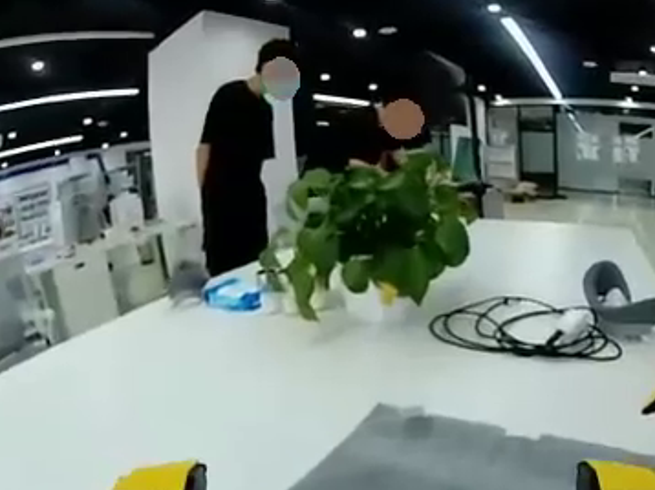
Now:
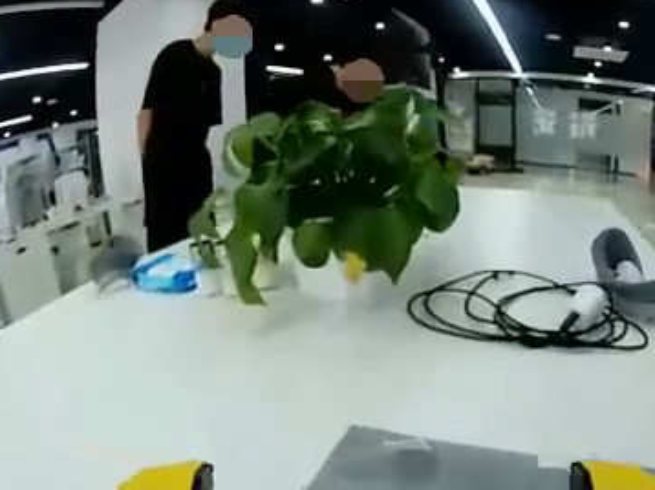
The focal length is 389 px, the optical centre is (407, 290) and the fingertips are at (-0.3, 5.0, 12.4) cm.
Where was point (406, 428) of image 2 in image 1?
[417, 405]
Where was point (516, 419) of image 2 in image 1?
[501, 408]
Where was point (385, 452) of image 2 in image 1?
[399, 419]
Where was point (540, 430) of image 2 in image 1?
[514, 414]
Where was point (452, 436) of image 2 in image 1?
[447, 413]
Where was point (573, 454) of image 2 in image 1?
[537, 428]
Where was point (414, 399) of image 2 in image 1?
[425, 395]
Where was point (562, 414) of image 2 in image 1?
[536, 405]
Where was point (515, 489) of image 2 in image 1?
[485, 449]
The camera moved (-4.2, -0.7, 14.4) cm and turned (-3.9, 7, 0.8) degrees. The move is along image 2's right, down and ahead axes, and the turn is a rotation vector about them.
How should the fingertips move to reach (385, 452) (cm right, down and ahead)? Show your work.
In image 1: (399, 419)
Lens distortion: small
With the camera's turn undone = (399, 419) rotated by (3.9, -7, -0.8) degrees = (353, 392)
Shift in y = 392 - 452 = -60 px
Pixels from centre = 392 - 290 = 102 px
Depth = (focal length × move down - pixels from centre × move ahead) / shift = (389 × (-0.7) - 102 × 14.4) / (-60) = (-272.3 - 1468.8) / (-60) = -1741.1 / (-60) = 29.0 cm
Right of the camera ≈ -1.8 cm
Down from the camera ≈ 12.9 cm
From the fingertips = (right, down, depth) - fingertips = (-1.8, 12.9, 29.0) - (-0.3, 5.0, 12.4) = (-1.5, 7.9, 16.6) cm
Would the fingertips close on that exact spot? no
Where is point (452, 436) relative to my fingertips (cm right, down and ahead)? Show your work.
In image 1: (447, 413)
Lens distortion: small
With the camera's turn undone = (447, 413) rotated by (3.9, -7, -0.8) degrees = (401, 384)
Shift in y = 384 - 436 = -52 px
Pixels from centre = 384 - 290 = 94 px
Depth = (focal length × move down - pixels from centre × move ahead) / shift = (389 × (-0.7) - 94 × 14.4) / (-52) = (-272.3 - 1353.6) / (-52) = -1625.9 / (-52) = 31.3 cm
Right of the camera ≈ 3.8 cm
Down from the camera ≈ 12.3 cm
From the fingertips = (right, down, depth) - fingertips = (3.8, 12.3, 31.3) - (-0.3, 5.0, 12.4) = (4.1, 7.3, 18.9) cm
Would the fingertips close on that exact spot? no
